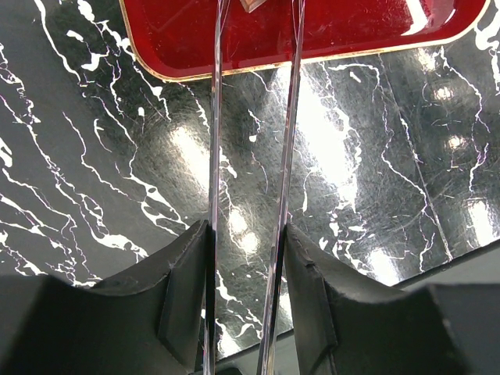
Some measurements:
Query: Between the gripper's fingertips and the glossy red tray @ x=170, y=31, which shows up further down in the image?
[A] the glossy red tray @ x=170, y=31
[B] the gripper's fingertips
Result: B
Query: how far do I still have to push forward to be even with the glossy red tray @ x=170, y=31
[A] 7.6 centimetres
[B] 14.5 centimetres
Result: B
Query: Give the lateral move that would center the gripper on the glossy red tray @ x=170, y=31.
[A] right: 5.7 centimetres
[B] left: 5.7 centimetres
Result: B
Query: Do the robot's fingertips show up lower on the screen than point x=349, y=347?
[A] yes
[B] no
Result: B
